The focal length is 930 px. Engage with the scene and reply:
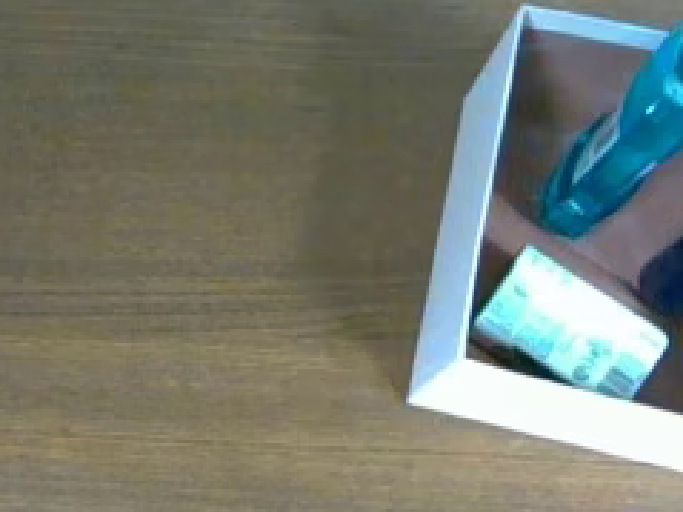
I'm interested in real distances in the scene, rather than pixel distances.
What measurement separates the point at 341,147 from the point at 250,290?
10.5 centimetres

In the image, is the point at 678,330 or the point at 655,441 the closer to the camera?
the point at 655,441

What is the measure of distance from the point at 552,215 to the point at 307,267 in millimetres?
138

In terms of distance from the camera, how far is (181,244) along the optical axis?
53.3 centimetres

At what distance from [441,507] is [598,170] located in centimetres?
18.9

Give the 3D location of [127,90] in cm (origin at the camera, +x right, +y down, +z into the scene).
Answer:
(-13.0, -10.1, 56.3)

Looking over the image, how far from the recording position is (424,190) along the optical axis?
57.0 cm

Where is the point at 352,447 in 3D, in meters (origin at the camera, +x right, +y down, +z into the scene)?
(0.005, 0.103, 0.507)

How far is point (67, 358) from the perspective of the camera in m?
0.497

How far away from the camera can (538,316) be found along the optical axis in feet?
1.719

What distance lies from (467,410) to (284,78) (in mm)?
225

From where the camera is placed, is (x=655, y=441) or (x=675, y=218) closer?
(x=655, y=441)

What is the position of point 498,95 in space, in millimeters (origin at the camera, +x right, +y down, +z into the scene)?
(74, -78, 504)

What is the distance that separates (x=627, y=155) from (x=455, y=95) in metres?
0.132

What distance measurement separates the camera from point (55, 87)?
556 millimetres

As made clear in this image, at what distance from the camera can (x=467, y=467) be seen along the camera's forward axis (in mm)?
514

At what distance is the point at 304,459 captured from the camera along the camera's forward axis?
501 mm

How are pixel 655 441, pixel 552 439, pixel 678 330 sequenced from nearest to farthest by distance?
pixel 655 441
pixel 552 439
pixel 678 330

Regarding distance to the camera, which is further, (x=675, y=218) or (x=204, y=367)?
(x=675, y=218)

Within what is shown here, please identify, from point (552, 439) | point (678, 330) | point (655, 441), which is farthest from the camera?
point (678, 330)

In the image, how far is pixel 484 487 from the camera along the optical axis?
512 mm

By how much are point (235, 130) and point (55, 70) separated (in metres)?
0.117

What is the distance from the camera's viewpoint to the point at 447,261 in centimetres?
52.0
